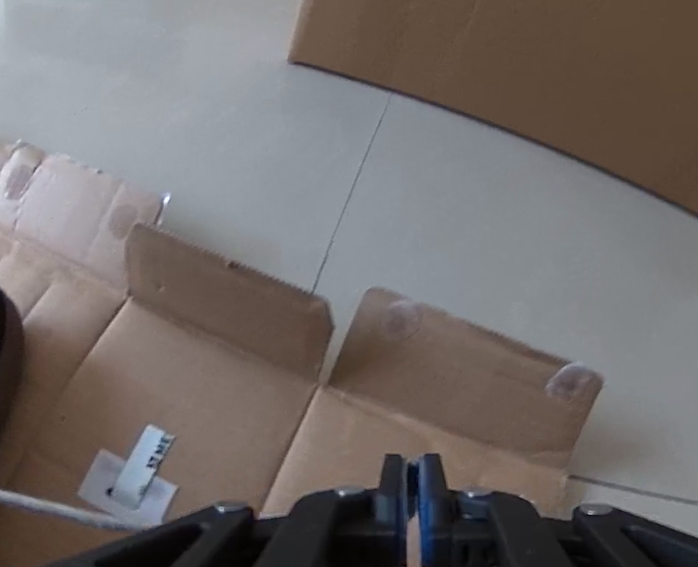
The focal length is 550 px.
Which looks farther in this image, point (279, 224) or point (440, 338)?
point (279, 224)

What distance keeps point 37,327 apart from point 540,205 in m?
0.42

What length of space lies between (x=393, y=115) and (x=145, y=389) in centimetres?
36.0

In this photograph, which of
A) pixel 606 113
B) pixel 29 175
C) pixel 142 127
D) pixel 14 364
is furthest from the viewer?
pixel 606 113

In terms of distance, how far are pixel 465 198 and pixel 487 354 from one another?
0.678 ft

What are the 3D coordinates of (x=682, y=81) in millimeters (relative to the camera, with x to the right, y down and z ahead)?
(314, -205, 434)

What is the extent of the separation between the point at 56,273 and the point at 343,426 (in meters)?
0.21

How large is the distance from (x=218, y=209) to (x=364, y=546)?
33.3 cm

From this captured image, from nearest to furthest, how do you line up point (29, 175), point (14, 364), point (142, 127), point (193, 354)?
point (14, 364)
point (193, 354)
point (29, 175)
point (142, 127)

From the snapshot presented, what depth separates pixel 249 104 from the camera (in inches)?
19.23

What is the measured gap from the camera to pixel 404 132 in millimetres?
505

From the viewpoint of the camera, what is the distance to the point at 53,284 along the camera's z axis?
31.6 cm

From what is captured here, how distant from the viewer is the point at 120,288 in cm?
32.4

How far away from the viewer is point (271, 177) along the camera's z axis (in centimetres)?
42.5

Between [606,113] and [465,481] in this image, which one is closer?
[465,481]

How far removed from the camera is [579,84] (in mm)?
478

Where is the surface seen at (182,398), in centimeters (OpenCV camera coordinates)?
(-9.2, 6.1, 28.6)

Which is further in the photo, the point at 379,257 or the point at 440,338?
the point at 379,257

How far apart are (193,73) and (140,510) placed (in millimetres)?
421

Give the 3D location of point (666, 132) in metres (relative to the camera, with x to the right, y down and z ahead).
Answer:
(0.319, -0.164, 0.480)

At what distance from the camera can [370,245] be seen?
0.40 metres

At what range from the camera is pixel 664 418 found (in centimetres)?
34.6

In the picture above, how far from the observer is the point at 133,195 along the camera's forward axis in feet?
1.09
